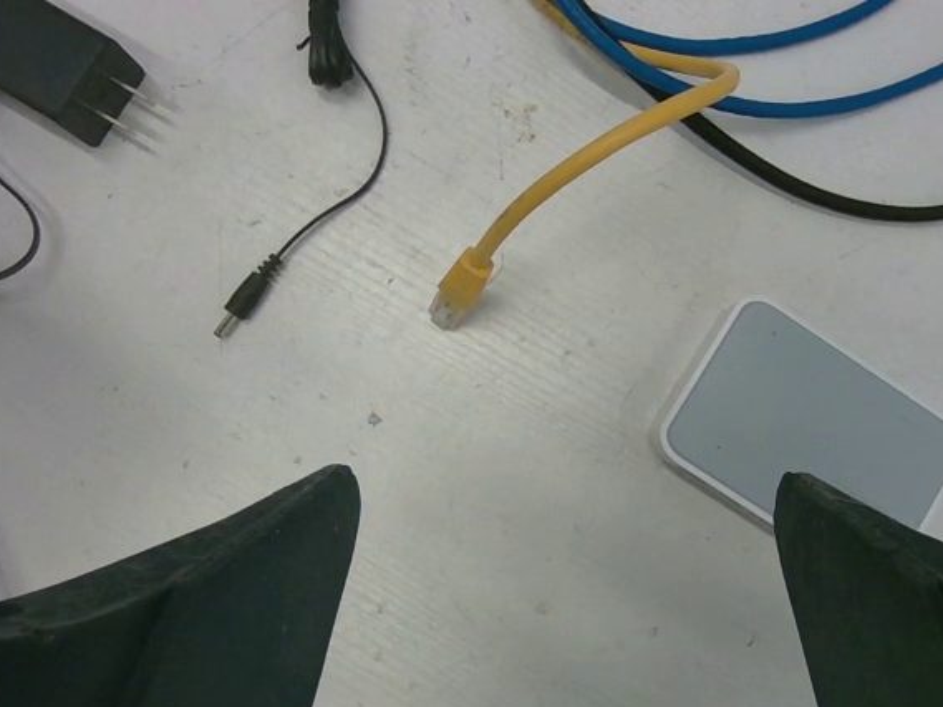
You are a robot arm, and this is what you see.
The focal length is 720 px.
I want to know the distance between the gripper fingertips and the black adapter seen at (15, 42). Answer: 24.8 centimetres
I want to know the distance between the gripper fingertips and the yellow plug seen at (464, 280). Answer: 11.0 centimetres
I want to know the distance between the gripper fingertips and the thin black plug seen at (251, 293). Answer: 16.9 centimetres
